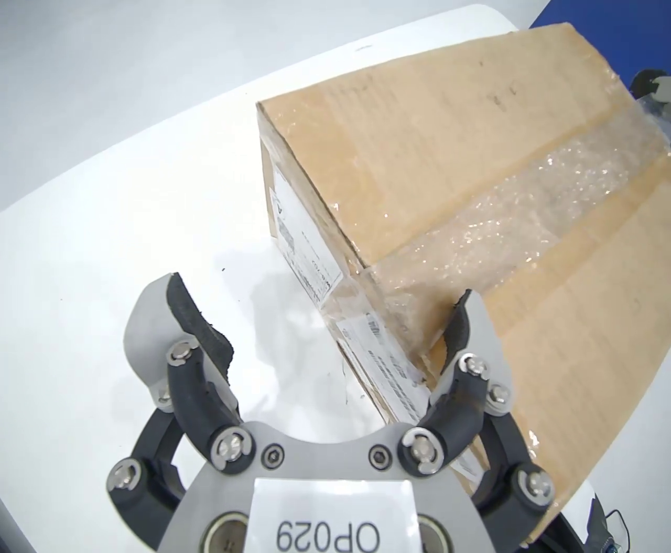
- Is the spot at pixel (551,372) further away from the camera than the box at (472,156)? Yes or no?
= no
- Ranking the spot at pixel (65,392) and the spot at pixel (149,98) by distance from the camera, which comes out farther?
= spot at pixel (149,98)
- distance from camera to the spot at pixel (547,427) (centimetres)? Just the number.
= 10.6
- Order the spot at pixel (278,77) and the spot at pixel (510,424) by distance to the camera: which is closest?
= spot at pixel (510,424)
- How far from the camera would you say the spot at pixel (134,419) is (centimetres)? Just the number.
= 21.5
